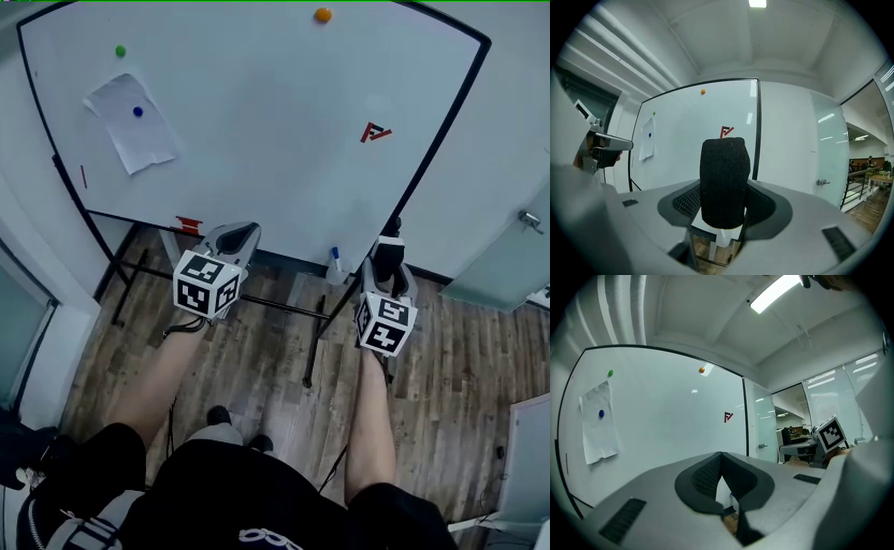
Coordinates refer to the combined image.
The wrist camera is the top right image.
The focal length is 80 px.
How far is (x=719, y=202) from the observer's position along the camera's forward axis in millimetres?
80

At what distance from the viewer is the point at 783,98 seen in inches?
39.19

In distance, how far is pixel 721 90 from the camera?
1.352 ft

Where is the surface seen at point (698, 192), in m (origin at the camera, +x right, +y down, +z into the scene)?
(-0.029, 0.064, 0.085)

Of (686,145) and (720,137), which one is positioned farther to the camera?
(686,145)

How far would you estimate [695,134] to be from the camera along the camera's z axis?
40.1 cm

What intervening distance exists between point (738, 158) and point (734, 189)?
3.6 centimetres

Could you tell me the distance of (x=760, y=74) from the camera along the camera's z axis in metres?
1.342

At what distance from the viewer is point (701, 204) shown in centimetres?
8.5

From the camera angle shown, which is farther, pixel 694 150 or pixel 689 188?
pixel 694 150

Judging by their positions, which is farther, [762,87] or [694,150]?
[762,87]

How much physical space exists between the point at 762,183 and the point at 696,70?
249.1cm

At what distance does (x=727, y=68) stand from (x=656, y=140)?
2.083m

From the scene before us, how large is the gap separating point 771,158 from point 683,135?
0.984 m

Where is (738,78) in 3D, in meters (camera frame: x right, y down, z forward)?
(0.093, -0.351, 0.402)

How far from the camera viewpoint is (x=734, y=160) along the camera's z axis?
0.296ft

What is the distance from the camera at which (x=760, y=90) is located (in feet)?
1.178
